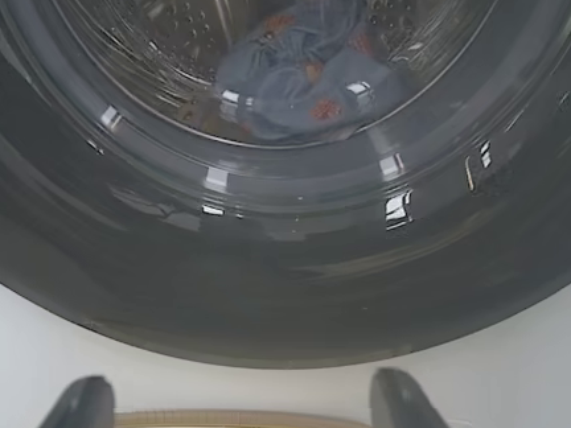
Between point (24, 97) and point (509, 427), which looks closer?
point (24, 97)

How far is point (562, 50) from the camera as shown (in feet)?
1.103

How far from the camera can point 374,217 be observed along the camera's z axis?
1.229 feet

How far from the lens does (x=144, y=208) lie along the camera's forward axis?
1.190ft

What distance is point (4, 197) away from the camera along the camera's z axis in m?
0.338

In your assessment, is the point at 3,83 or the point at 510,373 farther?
the point at 510,373

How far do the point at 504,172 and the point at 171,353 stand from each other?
22.1 centimetres

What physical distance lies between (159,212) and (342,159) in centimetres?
11.5

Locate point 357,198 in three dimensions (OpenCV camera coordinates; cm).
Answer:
(4.3, -0.8, 38.6)

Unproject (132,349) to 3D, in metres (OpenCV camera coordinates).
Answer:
(-0.104, 0.093, 0.431)

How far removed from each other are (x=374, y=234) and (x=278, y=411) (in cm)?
17.7

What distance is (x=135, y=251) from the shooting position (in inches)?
14.25

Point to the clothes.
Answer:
[299, 69]

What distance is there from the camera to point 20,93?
1.107ft

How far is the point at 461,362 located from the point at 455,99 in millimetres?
188

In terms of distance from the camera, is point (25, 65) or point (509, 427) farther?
point (509, 427)

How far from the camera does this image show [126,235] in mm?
360

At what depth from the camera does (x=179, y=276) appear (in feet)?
1.207
